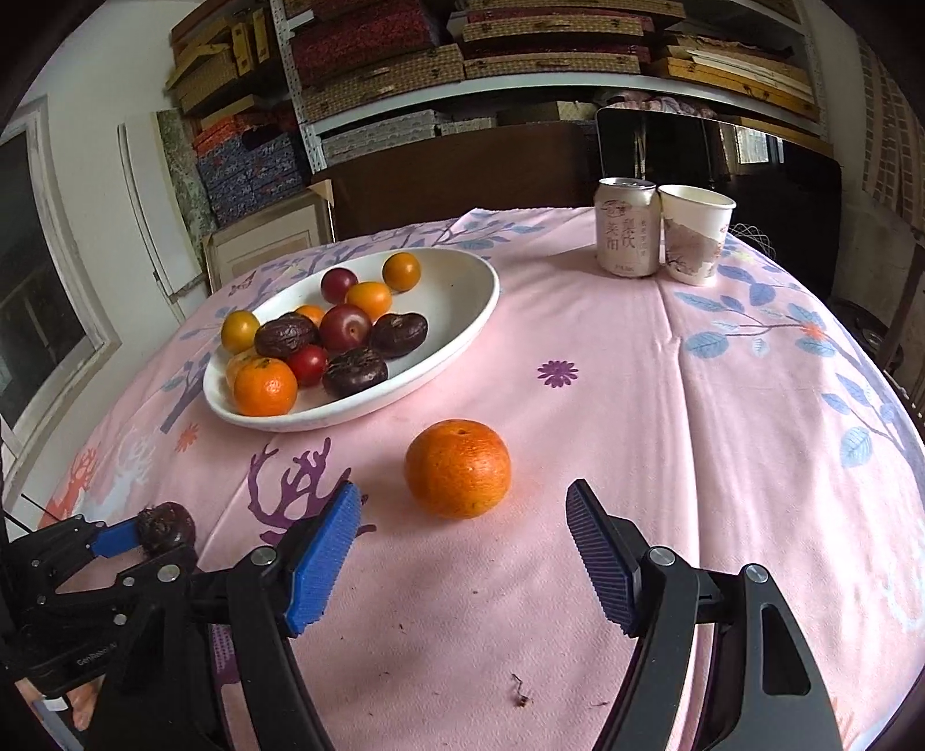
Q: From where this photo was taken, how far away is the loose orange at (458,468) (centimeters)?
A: 13.6 cm
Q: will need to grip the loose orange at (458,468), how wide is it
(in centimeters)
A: 4.5 cm
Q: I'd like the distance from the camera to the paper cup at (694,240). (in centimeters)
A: 24.0 cm
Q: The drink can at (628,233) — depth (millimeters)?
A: 270 mm
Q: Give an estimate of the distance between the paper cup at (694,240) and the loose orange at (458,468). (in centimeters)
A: 27.8 cm
